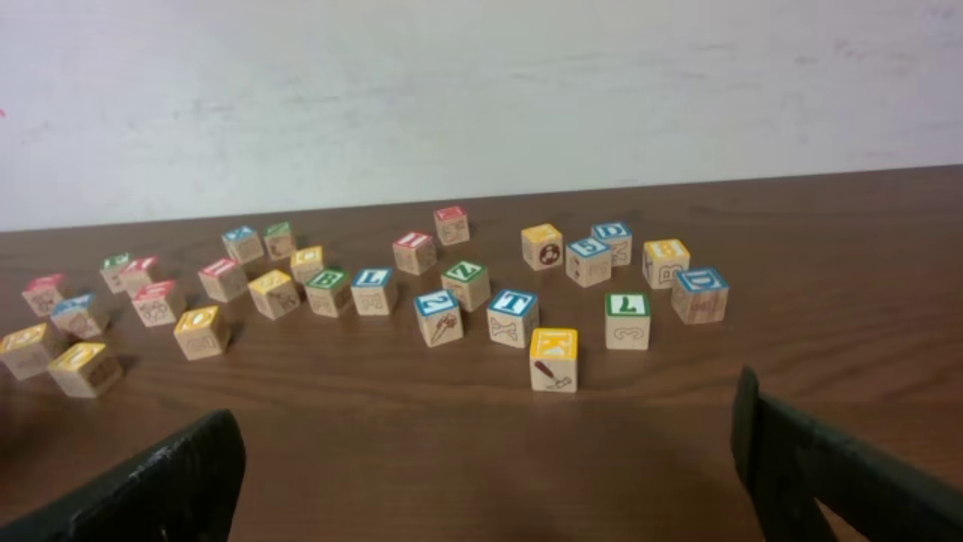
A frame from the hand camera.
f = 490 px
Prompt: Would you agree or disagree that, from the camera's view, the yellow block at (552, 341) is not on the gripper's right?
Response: Disagree.

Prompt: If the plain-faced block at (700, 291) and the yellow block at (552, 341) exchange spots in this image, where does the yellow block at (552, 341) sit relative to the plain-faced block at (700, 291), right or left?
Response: Right.

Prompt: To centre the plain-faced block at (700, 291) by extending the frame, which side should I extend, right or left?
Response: Right.

